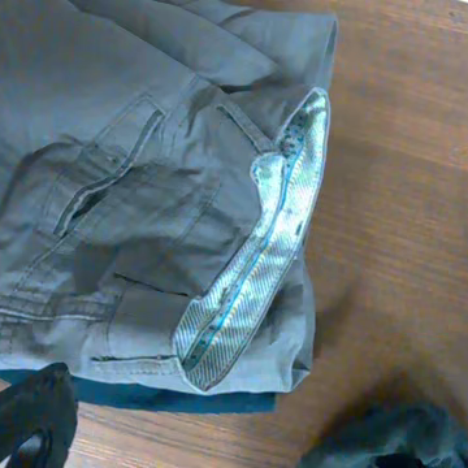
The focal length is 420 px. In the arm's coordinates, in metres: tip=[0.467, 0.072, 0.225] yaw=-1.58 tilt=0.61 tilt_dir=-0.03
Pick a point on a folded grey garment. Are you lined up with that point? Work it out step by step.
Folded grey garment: pixel (102, 195)
Spot straight below the gripper: (277, 333)
Offset right in the image: about -0.114 m
Offset up in the image: about 0.085 m
Image right, in the arm's axes = (cos(yaw), sin(yaw)) = (cos(-1.58), sin(-1.58)) = (-0.009, -1.000)
Image up, in the arm's axes = (-sin(yaw), cos(yaw)) = (1.000, -0.009)
Move = offset right * image right + offset up * image up = -0.114 * (-0.009, -1.000) + 0.085 * (1.000, -0.009) = (0.086, 0.113) m
Goal = tip + move = (0.467, 0.072) + (0.086, 0.113) = (0.553, 0.185) m
Distance to move = sqrt(0.086^2 + 0.113^2) = 0.142 m
Lined up (within 0.02 m)? 0.142 >= 0.02, so no
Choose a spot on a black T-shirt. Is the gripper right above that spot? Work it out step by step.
Black T-shirt: pixel (399, 443)
Spot straight below the gripper: (277, 333)
Offset right in the image: about 0.084 m
Offset up in the image: about -0.074 m
Image right, in the arm's axes = (cos(yaw), sin(yaw)) = (cos(-1.58), sin(-1.58)) = (-0.009, -1.000)
Image up, in the arm's axes = (-sin(yaw), cos(yaw)) = (1.000, -0.009)
Move = offset right * image right + offset up * image up = 0.084 * (-0.009, -1.000) + (-0.074) * (1.000, -0.009) = (-0.075, -0.083) m
Goal = tip + move = (0.467, 0.072) + (-0.075, -0.083) = (0.392, -0.011) m
Distance to move = sqrt((-0.075)^2 + (-0.083)^2) = 0.112 m
Lined up (within 0.02 m)? 0.112 >= 0.02, so no
